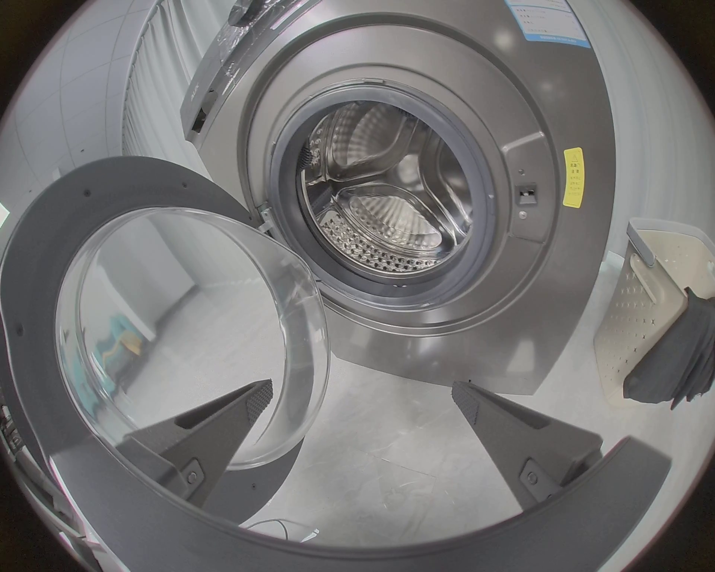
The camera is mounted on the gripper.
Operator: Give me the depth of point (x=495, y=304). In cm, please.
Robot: Roughly 23.0 cm.
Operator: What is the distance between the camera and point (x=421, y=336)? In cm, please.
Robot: About 34.4 cm.
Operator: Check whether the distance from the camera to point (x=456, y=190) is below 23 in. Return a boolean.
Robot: True
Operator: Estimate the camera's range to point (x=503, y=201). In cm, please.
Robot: Around 15.3 cm.
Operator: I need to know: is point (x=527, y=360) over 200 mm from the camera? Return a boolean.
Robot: True
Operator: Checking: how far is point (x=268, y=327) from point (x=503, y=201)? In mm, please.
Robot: I'd say 1128 mm.
